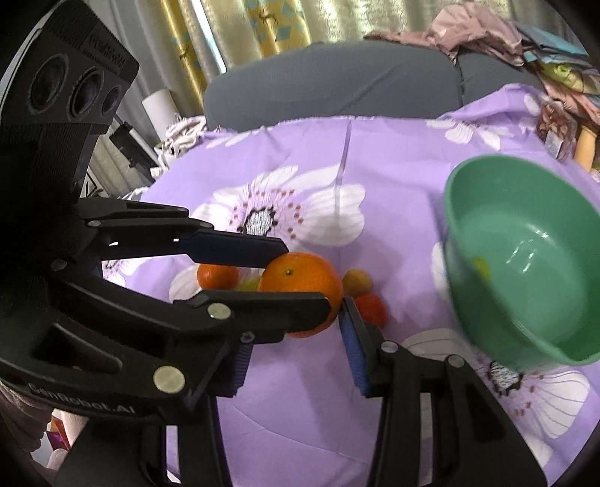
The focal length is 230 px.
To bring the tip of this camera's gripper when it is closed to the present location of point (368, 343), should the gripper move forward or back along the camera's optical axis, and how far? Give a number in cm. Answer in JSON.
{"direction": "back", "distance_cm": 5.0}

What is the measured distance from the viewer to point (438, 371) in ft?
0.204

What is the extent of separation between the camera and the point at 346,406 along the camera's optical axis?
0.122 m

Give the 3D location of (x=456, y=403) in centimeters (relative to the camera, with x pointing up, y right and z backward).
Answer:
(-4.7, 4.6, -4.4)

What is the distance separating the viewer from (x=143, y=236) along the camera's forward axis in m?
0.093

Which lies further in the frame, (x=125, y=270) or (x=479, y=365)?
(x=125, y=270)

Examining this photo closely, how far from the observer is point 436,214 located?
186mm

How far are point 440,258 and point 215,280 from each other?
0.632ft

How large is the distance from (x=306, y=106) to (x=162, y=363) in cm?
61.7

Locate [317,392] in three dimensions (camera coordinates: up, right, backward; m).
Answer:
(-0.101, 0.011, -0.135)

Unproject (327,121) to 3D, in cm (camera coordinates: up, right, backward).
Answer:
(28.3, 6.0, -47.1)

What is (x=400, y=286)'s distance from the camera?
6.43 inches

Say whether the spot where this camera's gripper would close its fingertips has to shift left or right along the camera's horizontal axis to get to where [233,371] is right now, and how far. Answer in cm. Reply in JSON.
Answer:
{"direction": "left", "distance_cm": 2.3}

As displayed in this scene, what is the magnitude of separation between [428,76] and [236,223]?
535 mm

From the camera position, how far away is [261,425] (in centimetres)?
12.0

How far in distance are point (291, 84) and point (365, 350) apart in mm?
630

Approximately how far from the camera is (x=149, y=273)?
0.844 ft

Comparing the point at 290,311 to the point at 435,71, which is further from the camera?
the point at 435,71

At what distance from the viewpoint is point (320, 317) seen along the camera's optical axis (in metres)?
0.089

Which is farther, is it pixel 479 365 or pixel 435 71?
pixel 435 71

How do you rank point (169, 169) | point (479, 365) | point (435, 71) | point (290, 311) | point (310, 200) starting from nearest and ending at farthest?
point (290, 311)
point (479, 365)
point (310, 200)
point (435, 71)
point (169, 169)

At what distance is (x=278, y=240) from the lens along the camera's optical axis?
0.412ft

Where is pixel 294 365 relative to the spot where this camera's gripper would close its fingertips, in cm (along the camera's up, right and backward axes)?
(-5.3, -0.6, -2.6)

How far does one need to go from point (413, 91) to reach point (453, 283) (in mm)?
503

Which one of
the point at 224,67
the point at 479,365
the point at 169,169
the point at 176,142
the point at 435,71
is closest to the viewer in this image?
the point at 479,365

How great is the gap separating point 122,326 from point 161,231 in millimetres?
64

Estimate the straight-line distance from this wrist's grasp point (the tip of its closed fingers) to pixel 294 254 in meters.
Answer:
0.035
